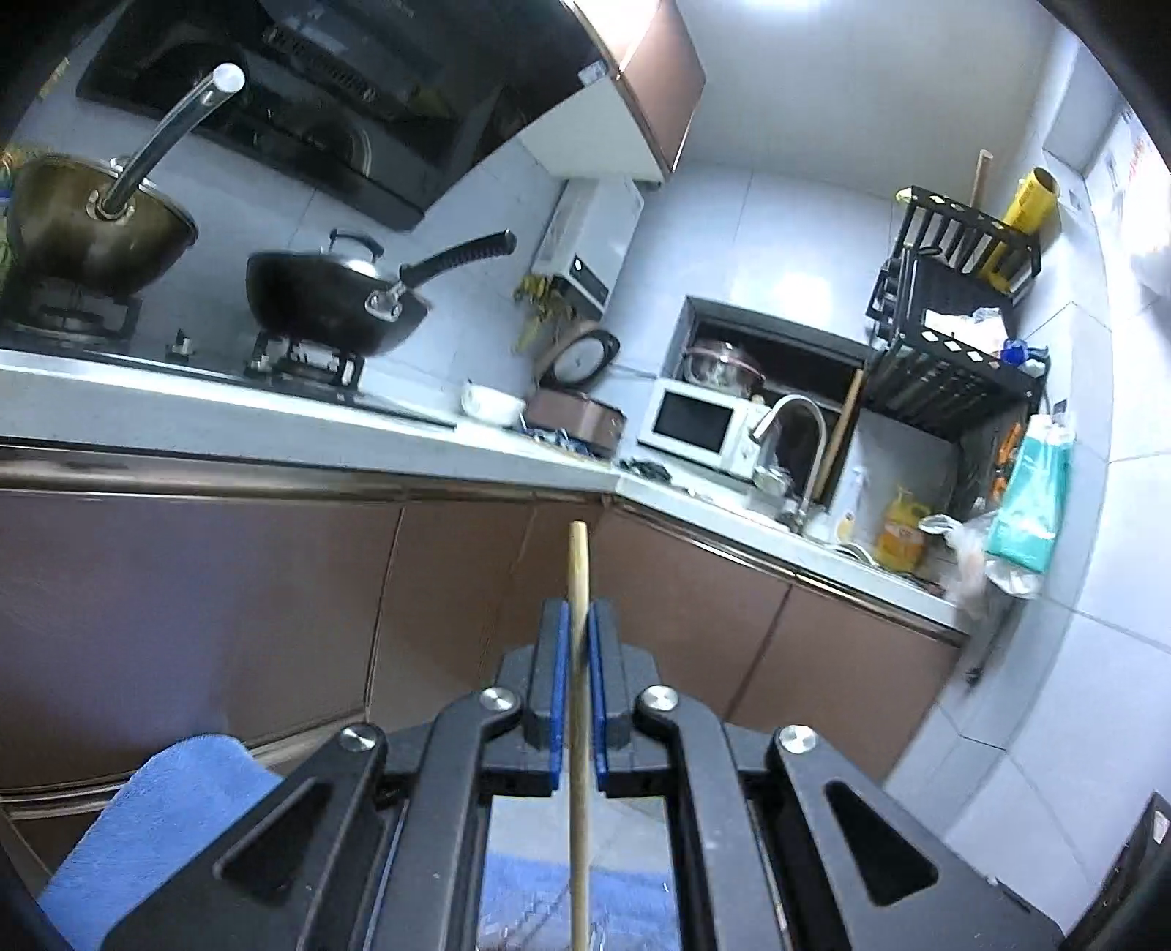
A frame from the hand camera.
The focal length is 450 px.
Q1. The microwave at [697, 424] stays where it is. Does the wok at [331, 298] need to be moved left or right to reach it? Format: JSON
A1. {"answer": "right"}

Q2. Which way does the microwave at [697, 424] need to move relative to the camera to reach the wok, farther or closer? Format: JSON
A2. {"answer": "closer"}

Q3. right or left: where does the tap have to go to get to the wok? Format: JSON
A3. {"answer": "left"}

